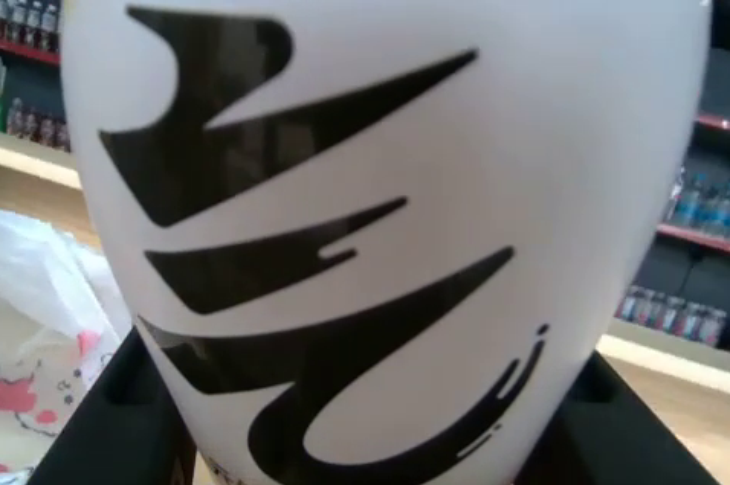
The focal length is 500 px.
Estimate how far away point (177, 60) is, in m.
0.047
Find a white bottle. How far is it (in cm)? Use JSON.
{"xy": [385, 229], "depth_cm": 5.1}
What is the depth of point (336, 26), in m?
0.044
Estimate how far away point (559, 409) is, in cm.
8.0
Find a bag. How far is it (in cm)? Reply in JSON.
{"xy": [2, 366], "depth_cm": 42.5}
